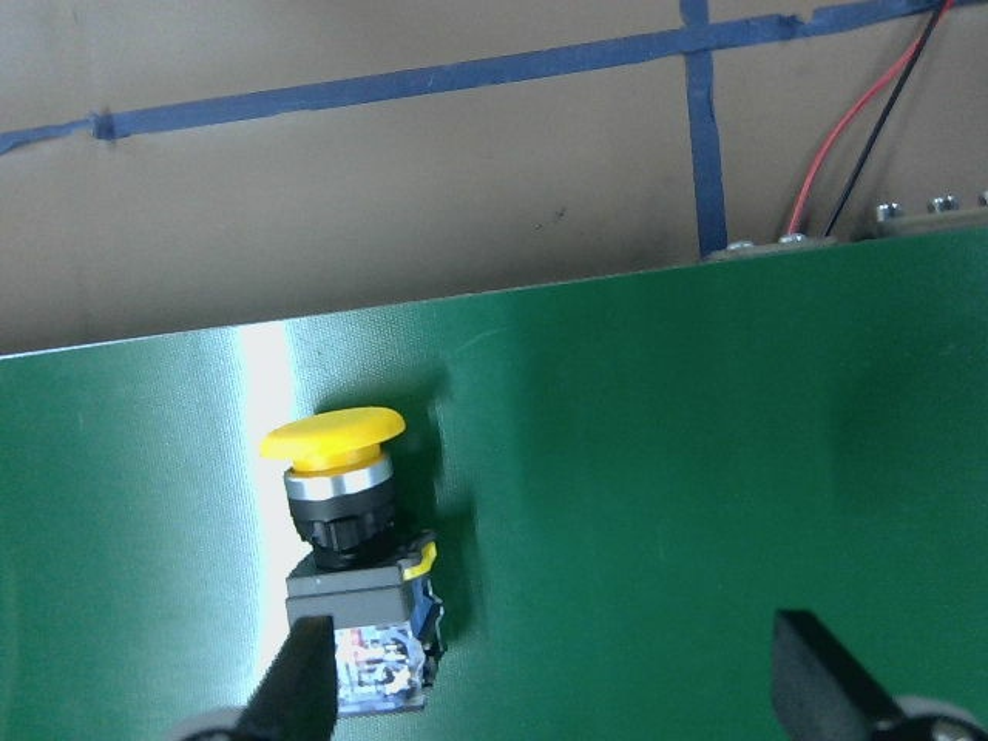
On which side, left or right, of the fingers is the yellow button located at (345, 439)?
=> left
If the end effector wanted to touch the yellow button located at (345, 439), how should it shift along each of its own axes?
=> left by 2.1 inches; up by 1.4 inches; forward by 1.5 inches
